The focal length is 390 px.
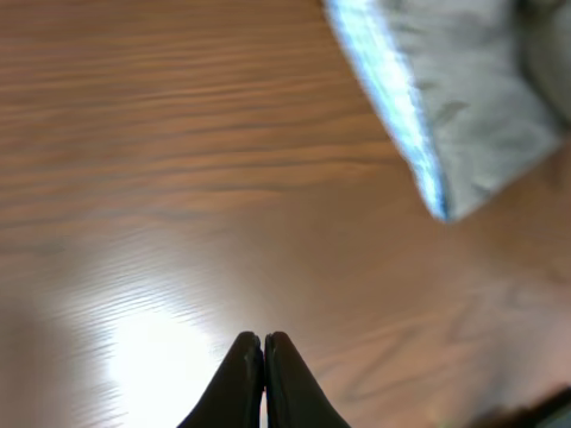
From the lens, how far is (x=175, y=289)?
29.8 centimetres

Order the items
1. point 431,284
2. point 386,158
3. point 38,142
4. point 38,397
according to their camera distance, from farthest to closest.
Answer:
point 431,284
point 386,158
point 38,397
point 38,142

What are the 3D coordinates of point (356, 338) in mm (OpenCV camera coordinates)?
(69, 123, 386)

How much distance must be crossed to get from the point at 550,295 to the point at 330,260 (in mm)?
342

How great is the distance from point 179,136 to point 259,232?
0.330 ft

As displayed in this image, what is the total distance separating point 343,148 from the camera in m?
0.338

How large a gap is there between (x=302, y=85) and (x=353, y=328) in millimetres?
234

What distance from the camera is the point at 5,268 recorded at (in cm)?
24.6

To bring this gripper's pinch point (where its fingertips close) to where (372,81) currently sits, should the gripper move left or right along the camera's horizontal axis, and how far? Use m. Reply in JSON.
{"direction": "right", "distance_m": 0.082}

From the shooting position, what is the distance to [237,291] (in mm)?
321

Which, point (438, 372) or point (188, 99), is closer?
point (188, 99)

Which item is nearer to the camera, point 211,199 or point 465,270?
point 211,199

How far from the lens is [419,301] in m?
0.414

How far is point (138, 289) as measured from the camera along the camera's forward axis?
0.940 feet

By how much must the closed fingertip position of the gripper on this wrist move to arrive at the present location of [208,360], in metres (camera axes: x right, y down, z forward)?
(-0.059, 0.090, 0.227)

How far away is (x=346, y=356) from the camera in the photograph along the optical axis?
1.265ft

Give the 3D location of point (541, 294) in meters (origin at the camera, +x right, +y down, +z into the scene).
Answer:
(0.323, 0.101, 0.502)

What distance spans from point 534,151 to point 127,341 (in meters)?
0.459

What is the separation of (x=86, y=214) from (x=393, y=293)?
0.292 m

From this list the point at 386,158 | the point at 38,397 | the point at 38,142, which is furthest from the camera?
the point at 386,158

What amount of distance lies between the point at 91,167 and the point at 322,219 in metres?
0.191

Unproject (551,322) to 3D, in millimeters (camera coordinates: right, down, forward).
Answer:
(348, 143, 523)

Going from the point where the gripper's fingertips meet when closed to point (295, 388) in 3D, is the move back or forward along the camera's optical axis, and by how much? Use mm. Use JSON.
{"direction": "back", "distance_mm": 30}

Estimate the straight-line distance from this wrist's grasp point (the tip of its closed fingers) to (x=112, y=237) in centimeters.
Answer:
21.3

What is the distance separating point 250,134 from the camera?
0.301m

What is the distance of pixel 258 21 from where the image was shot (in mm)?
287
